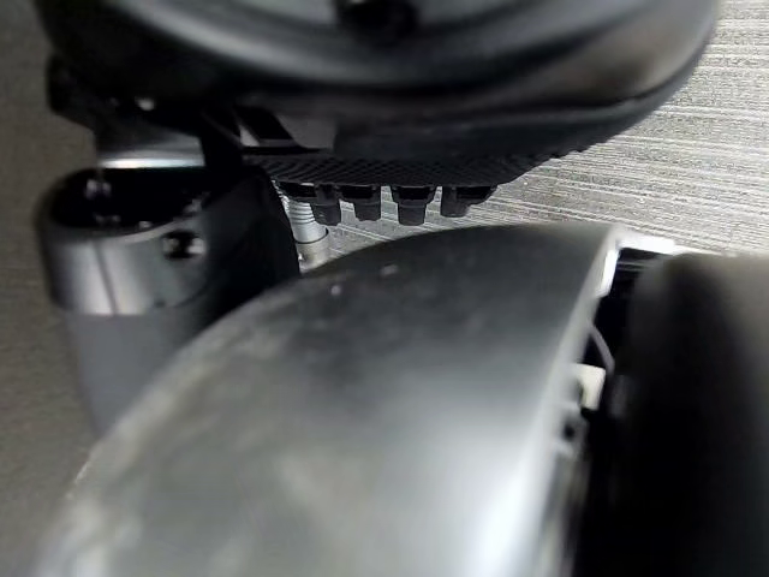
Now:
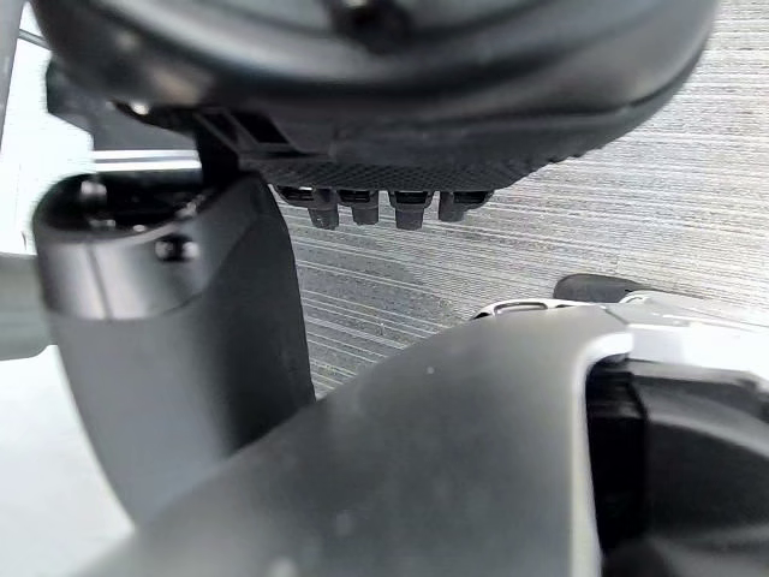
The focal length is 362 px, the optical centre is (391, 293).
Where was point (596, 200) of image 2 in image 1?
[703, 184]
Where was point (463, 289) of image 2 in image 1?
hidden
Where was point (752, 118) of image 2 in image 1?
out of view
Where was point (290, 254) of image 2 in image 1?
on the gripper
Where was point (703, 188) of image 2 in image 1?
out of view
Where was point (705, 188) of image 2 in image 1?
out of view
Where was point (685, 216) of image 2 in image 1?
out of view
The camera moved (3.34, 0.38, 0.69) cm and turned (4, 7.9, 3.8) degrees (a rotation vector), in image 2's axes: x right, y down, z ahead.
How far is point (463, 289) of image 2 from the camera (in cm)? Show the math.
Same point in image 1: hidden, so can't triangulate
Estimated depth ≈ 61.6 cm
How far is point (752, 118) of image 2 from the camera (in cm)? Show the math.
Same point in image 1: out of view, so can't triangulate
Estimated depth ≈ 46.5 cm
